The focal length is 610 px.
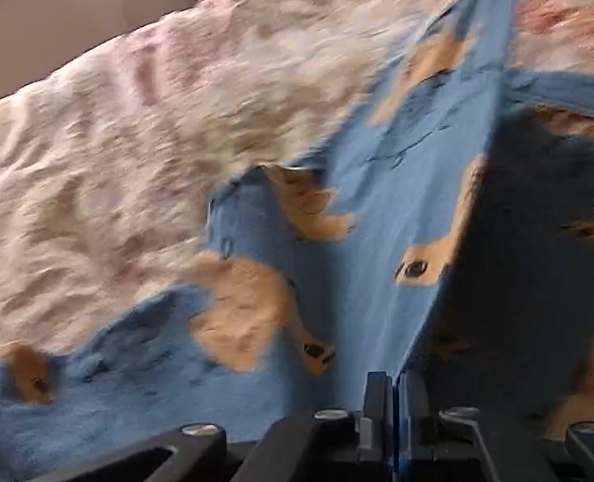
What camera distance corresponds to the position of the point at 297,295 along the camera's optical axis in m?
0.247

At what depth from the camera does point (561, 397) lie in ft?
0.614

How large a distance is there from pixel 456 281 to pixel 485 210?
0.047 meters

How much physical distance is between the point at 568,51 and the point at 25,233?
0.371m

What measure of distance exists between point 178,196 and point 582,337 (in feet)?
0.747

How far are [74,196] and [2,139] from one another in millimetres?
126

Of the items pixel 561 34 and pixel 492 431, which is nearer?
pixel 492 431

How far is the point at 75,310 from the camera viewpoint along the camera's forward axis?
290 millimetres

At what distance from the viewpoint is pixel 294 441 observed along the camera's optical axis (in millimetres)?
92

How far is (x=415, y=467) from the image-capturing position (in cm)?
9.8

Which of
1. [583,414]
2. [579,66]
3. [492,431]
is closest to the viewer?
[492,431]

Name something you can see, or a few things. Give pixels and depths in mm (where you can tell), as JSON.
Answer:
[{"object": "pink floral bedspread", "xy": [47, 182], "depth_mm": 376}, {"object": "blue pants", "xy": [354, 197]}]

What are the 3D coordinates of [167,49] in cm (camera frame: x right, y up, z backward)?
(-11.1, 15.8, -47.8)

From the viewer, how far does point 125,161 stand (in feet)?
1.247

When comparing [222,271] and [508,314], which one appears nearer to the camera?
[508,314]

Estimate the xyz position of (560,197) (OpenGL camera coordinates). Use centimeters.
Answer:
(12.4, 2.1, -26.4)

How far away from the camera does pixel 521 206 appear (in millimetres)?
267

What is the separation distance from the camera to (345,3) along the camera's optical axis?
1.665ft
